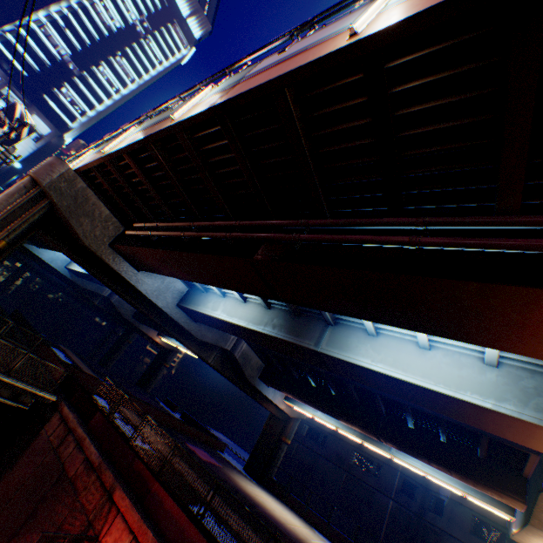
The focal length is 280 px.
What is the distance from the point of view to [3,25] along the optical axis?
3814 cm

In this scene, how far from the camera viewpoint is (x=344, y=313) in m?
7.58

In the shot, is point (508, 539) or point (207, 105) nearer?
point (207, 105)

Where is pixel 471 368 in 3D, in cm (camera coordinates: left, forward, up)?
(-603, 845, -292)

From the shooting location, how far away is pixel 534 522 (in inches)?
476

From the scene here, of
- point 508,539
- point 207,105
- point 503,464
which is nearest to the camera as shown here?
point 207,105

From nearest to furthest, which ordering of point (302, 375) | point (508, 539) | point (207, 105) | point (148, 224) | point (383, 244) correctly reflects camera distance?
point (383, 244)
point (207, 105)
point (148, 224)
point (302, 375)
point (508, 539)

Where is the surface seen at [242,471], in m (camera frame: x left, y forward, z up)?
(2.99, 28.46, -20.60)

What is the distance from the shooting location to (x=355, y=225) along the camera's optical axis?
631 cm

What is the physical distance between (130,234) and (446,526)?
39.8 metres

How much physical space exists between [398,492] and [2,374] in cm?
3900

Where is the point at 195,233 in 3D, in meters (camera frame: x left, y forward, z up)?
(2.66, 9.71, 1.34)

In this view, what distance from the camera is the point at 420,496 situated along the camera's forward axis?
32.3m

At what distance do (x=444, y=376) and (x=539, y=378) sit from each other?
7.16 ft

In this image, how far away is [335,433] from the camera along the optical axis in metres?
38.2

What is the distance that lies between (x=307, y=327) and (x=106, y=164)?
10.6m

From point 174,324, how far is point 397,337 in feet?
48.6

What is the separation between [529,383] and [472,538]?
32413mm

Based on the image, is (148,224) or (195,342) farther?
(195,342)

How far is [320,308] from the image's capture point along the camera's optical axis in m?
8.11

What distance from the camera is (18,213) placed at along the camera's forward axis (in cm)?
1211

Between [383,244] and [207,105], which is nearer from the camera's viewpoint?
[383,244]

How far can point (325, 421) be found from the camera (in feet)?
83.6
